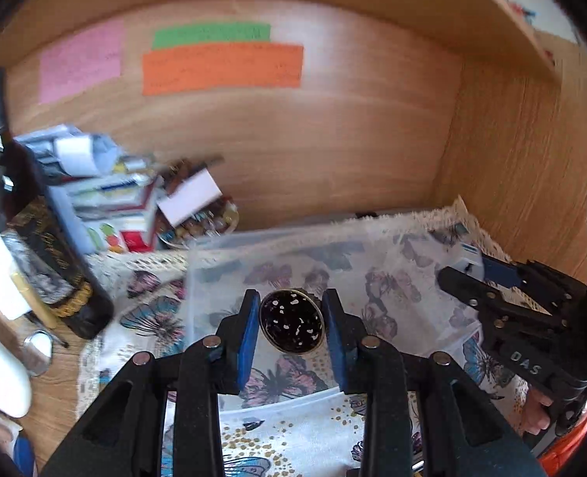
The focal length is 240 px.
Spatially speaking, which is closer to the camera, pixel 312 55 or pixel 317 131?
pixel 312 55

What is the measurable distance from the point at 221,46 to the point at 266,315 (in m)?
0.293

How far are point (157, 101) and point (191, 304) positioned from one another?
9.83 inches

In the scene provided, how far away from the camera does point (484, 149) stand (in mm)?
299

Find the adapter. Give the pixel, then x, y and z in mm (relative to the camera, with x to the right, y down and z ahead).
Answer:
(469, 257), at (142, 16, 155)

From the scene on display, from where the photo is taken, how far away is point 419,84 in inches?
11.75

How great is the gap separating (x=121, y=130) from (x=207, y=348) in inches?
12.15

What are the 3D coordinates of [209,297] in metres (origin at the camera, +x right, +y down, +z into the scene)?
(-0.091, 0.064, 0.244)

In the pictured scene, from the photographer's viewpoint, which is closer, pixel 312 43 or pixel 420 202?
pixel 312 43

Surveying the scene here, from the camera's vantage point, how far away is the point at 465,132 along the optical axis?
1.083 ft

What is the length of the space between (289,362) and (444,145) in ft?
1.545

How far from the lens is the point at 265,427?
147 mm

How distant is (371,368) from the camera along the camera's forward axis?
0.068 metres

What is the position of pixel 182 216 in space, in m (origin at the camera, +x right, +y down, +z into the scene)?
(-0.128, -0.025, 0.255)

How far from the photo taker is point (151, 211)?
229 millimetres

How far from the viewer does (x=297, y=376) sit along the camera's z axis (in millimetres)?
186

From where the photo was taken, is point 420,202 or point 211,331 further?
point 420,202

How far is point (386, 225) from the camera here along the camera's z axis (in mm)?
361
